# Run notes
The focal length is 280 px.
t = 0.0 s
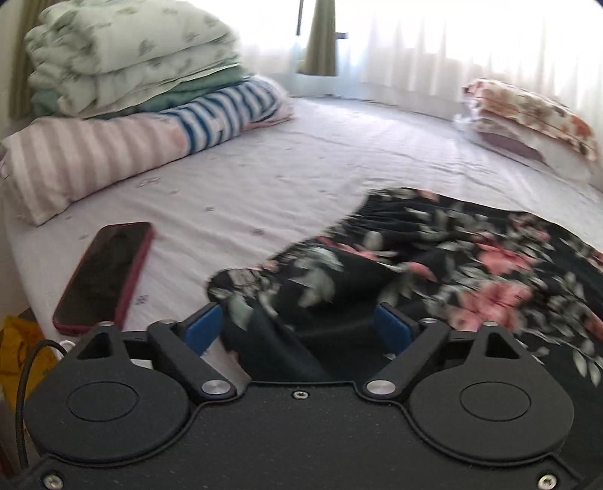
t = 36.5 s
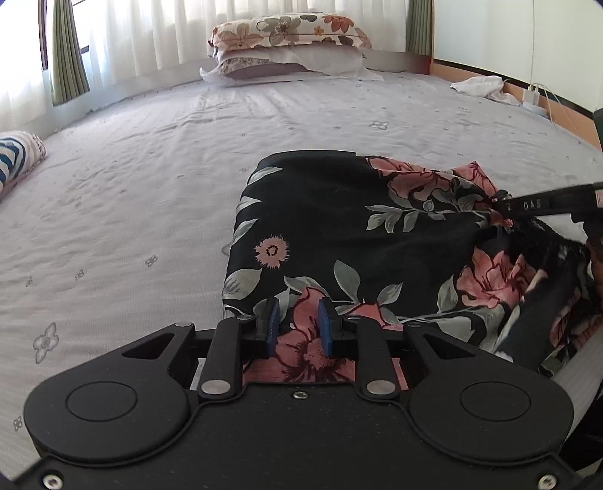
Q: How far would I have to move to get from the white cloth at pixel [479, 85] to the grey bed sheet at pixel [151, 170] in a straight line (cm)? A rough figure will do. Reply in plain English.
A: Straight-line distance, the white cloth at pixel [479, 85] to the grey bed sheet at pixel [151, 170]: 130 centimetres.
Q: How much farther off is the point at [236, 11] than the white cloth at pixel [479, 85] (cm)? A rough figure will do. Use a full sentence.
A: Along the depth axis, the point at [236, 11] lies beyond the white cloth at pixel [479, 85] by 24 centimetres.
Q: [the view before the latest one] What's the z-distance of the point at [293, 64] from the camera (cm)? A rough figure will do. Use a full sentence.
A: From where the picture was taken, the point at [293, 64] is about 145 centimetres away.
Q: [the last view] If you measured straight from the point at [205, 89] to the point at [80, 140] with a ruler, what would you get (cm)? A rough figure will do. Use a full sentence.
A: The estimated distance from the point at [80, 140] to the point at [205, 89] is 58 centimetres.
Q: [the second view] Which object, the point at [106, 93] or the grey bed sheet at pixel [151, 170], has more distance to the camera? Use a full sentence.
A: Given the point at [106, 93] and the grey bed sheet at pixel [151, 170], the farther one from the lens is the point at [106, 93].
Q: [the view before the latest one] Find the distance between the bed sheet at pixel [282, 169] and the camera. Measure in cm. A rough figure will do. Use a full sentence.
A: Measured from the camera, the bed sheet at pixel [282, 169] is 50 centimetres away.
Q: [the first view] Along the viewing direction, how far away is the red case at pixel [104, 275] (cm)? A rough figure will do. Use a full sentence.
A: The range from the camera to the red case at pixel [104, 275] is 23 centimetres.
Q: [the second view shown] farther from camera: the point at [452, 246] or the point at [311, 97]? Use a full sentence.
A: Of the point at [452, 246] and the point at [311, 97], the more remote from the camera is the point at [311, 97].
